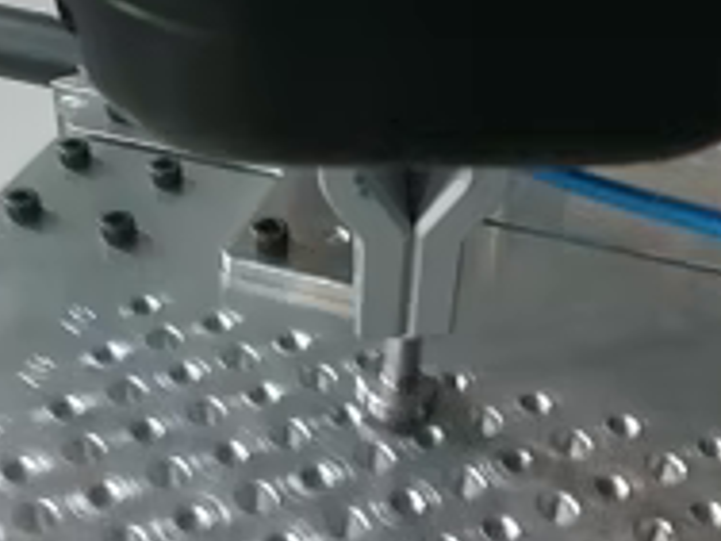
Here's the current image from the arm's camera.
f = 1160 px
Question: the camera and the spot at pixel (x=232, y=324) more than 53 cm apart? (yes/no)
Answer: no

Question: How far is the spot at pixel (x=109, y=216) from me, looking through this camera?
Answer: 31.8 cm from the camera.

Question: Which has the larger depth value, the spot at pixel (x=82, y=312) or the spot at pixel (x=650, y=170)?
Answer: The spot at pixel (x=650, y=170) sits farther back.

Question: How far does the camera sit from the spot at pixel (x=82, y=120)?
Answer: About 36.7 cm from the camera.

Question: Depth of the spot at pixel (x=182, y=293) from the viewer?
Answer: It's roughly 30.0 cm from the lens.

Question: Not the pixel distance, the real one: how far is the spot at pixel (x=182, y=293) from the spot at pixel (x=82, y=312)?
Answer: The distance is about 2.6 cm.

